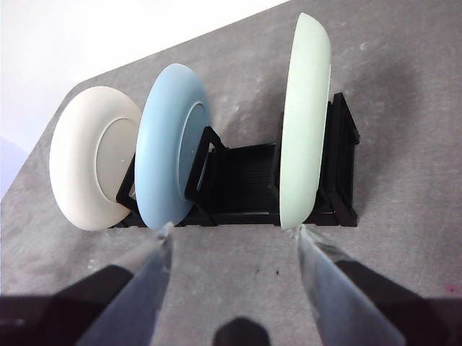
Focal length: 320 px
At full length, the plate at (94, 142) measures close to 0.188 metres.
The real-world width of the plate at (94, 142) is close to 0.105 metres.
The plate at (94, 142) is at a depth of 0.408 metres.
